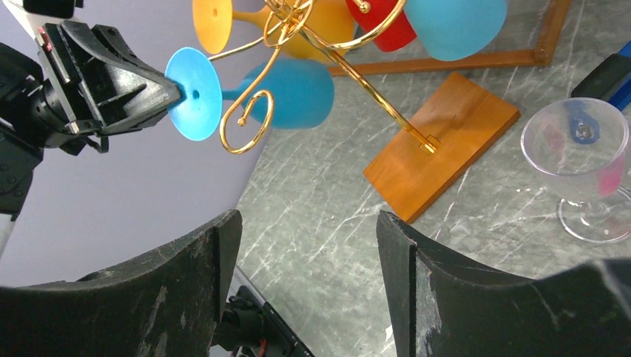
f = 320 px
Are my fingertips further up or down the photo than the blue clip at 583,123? Down
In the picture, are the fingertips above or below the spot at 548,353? Above
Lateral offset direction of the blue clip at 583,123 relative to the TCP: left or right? Right
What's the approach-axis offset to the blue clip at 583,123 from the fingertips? 8 cm
